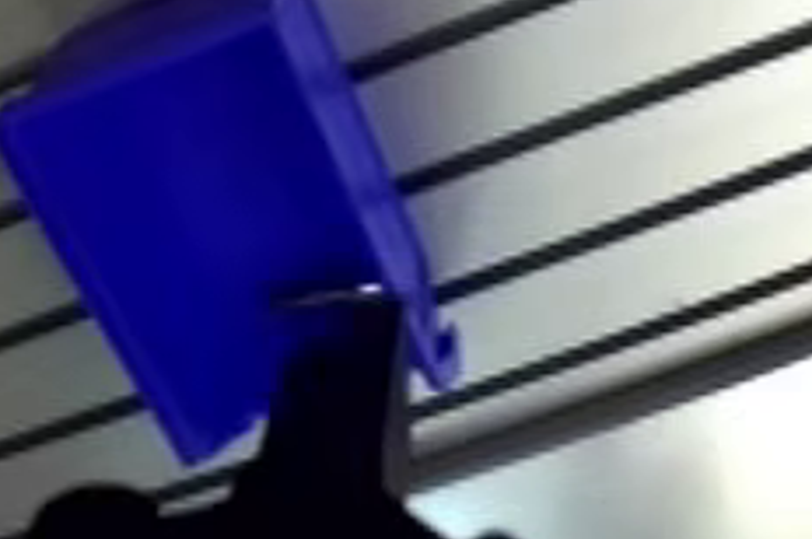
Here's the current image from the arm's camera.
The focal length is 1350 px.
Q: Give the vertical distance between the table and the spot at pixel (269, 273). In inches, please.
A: 0.0 inches
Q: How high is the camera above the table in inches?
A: 17.8 inches
